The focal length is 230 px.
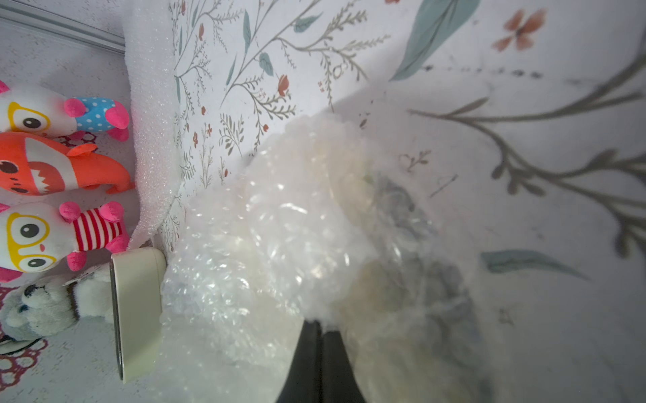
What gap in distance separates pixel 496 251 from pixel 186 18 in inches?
14.24

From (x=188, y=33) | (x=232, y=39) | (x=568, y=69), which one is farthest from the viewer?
(x=188, y=33)

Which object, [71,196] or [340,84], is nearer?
[340,84]

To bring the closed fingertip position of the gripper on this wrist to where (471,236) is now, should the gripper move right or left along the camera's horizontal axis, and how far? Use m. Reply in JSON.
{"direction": "right", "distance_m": 0.051}

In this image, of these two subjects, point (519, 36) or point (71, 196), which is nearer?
point (519, 36)

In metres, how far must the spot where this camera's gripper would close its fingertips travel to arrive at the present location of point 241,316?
0.05

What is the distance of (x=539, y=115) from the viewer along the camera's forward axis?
0.06 metres

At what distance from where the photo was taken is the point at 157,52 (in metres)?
0.34

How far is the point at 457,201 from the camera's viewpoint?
0.08 m

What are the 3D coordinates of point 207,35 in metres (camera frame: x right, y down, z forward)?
(-0.115, -0.153, 0.228)

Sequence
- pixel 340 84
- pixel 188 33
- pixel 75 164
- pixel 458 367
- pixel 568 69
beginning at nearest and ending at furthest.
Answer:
1. pixel 568 69
2. pixel 458 367
3. pixel 340 84
4. pixel 188 33
5. pixel 75 164

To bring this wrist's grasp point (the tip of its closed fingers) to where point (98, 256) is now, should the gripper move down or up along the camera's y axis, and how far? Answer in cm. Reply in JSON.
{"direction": "down", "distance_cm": 6.8}

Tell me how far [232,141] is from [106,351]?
2.184ft

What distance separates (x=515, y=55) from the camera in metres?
0.07

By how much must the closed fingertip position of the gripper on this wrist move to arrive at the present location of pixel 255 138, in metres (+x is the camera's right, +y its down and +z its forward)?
(-0.050, -0.093, 0.078)

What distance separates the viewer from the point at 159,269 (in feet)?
1.31

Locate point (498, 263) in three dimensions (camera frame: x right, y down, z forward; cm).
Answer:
(5.8, 2.0, 7.3)

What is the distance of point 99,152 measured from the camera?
0.52 metres

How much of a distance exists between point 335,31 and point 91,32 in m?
0.75

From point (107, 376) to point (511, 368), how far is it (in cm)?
80.5

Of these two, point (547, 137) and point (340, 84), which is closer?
point (547, 137)

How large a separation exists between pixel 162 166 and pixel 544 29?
42.0 cm

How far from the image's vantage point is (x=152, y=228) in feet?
1.33

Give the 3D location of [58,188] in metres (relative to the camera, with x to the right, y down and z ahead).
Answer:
(-0.515, -0.017, 0.443)

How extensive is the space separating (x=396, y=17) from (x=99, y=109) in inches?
25.23

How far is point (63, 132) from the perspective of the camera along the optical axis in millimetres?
455

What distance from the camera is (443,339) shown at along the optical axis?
0.272ft
